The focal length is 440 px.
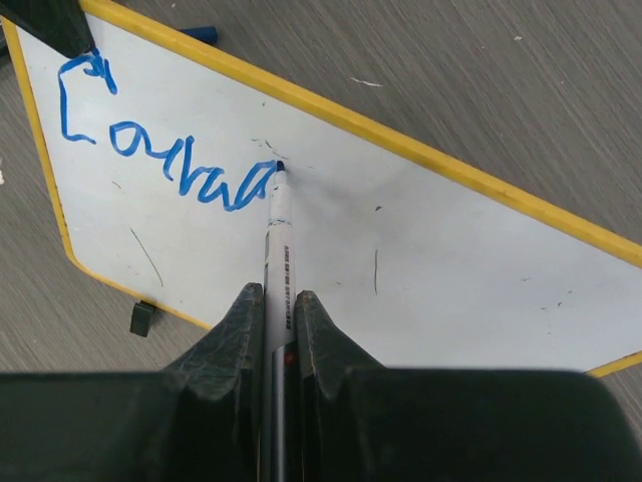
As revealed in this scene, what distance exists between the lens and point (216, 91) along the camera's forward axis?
15.6cm

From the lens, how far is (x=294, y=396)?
0.10 metres

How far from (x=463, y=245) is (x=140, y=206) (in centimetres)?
16.0

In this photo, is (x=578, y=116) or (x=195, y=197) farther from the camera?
(x=578, y=116)

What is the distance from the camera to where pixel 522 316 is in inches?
7.78

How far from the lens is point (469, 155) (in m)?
0.35

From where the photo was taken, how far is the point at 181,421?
44 mm

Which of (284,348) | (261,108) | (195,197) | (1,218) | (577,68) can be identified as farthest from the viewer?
(577,68)

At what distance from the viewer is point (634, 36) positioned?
35.5cm

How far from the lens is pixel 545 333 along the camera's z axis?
201mm

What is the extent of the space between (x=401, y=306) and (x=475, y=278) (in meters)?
0.04

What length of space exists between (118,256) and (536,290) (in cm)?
23.5

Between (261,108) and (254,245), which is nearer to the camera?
(261,108)

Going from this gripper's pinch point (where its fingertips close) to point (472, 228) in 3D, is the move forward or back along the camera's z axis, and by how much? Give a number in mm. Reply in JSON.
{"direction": "forward", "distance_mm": 20}

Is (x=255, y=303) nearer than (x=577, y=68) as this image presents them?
Yes

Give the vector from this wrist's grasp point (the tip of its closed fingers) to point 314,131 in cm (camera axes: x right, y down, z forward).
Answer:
(1.1, -5.9, 0.8)

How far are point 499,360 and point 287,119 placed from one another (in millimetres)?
164

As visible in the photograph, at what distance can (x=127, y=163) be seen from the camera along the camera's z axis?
20.0cm

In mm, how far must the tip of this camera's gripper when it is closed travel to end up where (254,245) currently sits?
76

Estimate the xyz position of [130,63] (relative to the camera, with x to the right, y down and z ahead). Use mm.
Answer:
(-71, -66, 157)

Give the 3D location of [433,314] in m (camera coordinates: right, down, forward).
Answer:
(0.055, 0.036, 0.217)

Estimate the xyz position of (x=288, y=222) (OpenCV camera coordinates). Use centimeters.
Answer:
(-1.2, -0.6, 15.2)

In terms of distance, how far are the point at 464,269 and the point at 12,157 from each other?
13.14 inches

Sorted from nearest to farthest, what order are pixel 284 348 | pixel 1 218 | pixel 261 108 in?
pixel 284 348, pixel 261 108, pixel 1 218

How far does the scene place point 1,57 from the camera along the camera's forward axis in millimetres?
310

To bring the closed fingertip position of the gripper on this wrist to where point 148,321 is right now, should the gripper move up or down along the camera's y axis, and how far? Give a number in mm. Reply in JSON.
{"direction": "down", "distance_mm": 38}

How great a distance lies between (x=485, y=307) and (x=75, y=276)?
0.29 meters
